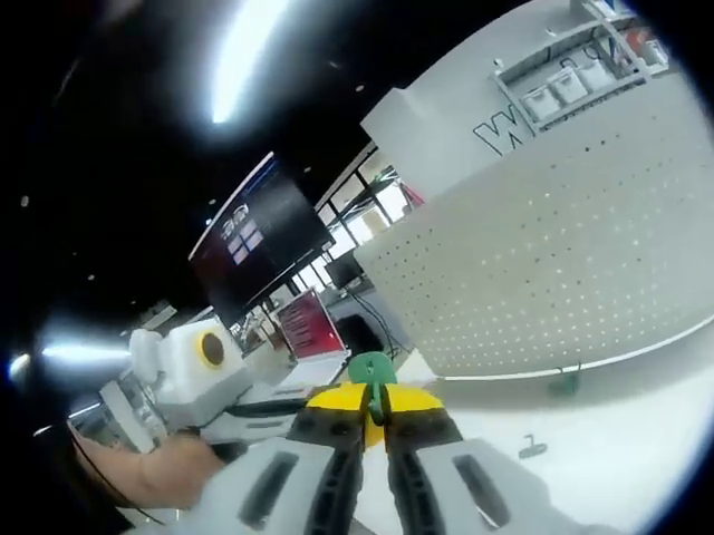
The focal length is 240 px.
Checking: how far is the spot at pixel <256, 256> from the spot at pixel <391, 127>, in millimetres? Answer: 2598
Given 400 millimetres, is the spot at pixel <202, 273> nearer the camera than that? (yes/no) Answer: No
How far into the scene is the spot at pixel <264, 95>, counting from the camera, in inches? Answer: 60.9
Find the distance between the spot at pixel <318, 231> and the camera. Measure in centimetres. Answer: 62.2
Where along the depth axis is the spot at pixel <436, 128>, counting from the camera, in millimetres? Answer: 2270
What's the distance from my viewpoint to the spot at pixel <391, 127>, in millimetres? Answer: 2509
